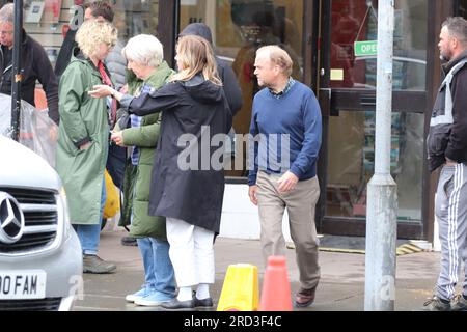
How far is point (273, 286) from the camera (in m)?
10.82
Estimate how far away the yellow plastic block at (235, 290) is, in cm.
1224.3
